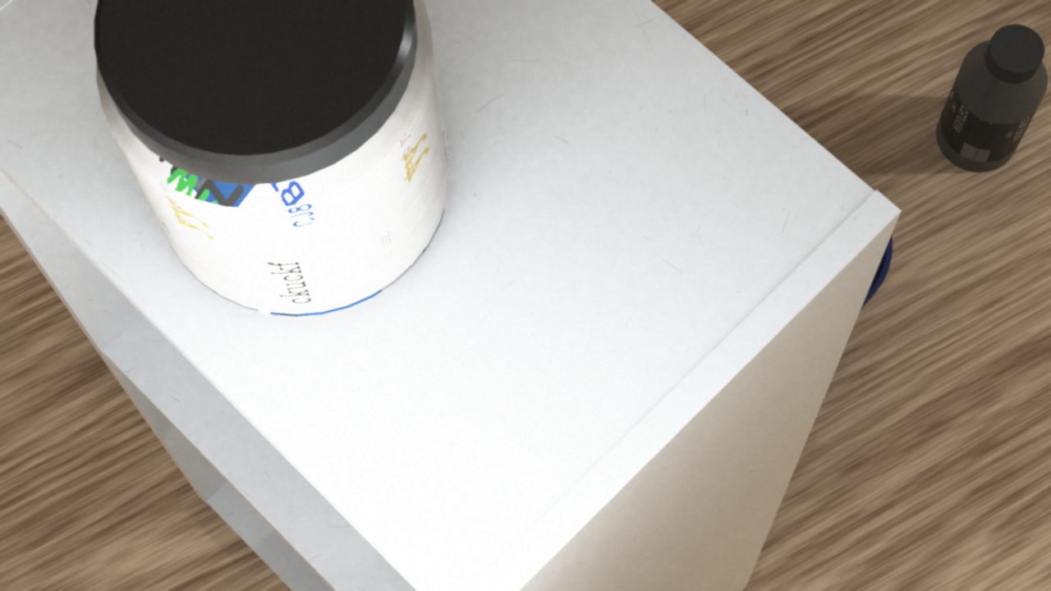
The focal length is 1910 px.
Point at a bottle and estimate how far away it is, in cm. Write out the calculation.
Pixel: (993, 99)
Endpoints: (956, 78), (1032, 116)
Apparent size = √((1032 − 956)² + (116 − 78)²) = 85 px
Actual size ≈ 4.8 cm
Distance from the camera = focal length × actual size / apparent size = 1910 × 4.8 / 85 = 107.9 cm
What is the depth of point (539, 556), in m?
0.534
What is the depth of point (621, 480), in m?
0.541
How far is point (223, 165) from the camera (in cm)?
46.6
